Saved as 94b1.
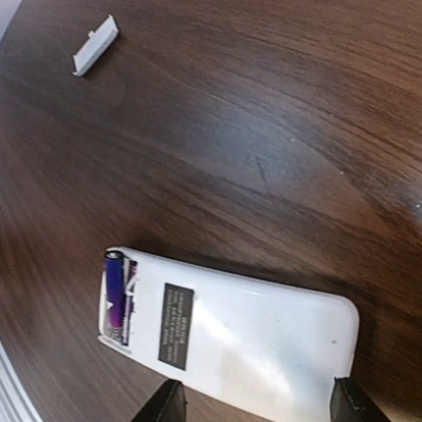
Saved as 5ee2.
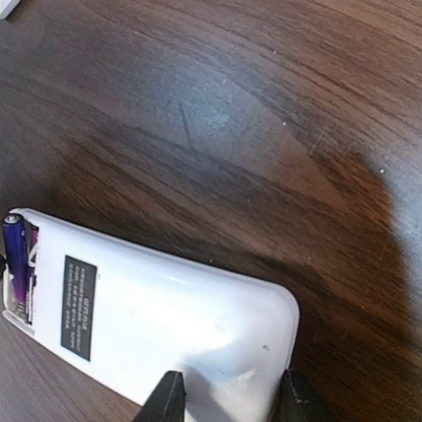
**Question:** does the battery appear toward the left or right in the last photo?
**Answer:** left

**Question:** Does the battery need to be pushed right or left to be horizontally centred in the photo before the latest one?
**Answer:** right

